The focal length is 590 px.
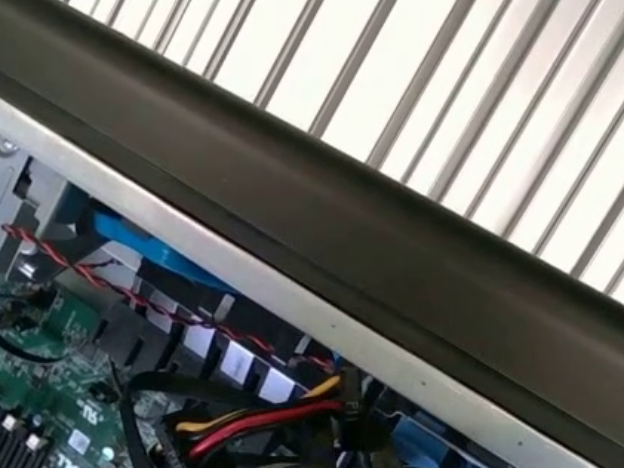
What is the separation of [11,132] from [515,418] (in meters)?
0.180

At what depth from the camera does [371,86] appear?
34.3 cm

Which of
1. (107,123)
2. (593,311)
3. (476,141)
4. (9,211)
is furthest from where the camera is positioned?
(476,141)

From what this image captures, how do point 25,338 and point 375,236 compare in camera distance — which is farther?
point 25,338

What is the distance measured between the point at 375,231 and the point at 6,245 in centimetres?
20.5

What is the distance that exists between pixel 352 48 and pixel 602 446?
265 mm

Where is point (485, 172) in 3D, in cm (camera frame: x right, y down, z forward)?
(9.5, -3.3, 32.4)

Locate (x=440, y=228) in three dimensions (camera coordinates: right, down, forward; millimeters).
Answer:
(35, -1, 159)

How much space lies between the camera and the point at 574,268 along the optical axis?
311mm

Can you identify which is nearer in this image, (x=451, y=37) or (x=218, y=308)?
(x=218, y=308)

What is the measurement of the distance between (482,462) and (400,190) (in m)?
0.081

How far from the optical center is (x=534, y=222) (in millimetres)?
316

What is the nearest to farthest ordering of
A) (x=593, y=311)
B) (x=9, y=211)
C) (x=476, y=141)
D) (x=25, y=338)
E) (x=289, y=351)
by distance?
(x=593, y=311) < (x=289, y=351) < (x=9, y=211) < (x=476, y=141) < (x=25, y=338)

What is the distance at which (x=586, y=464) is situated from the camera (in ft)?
0.468

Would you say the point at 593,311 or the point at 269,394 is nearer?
the point at 593,311

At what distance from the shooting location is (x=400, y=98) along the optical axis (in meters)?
0.338

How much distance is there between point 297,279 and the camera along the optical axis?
164 millimetres

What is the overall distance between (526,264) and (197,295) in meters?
0.141

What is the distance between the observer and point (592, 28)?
1.021 ft

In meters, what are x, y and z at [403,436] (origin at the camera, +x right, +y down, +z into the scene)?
(0.027, 0.060, 0.168)

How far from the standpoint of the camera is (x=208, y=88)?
0.605ft

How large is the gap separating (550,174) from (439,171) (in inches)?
2.29

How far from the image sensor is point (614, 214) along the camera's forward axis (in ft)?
1.002
